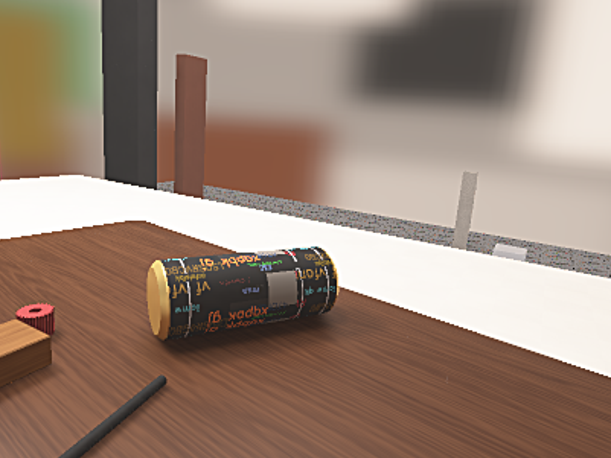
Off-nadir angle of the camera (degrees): 76
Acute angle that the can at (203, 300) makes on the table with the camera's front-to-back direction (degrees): 59
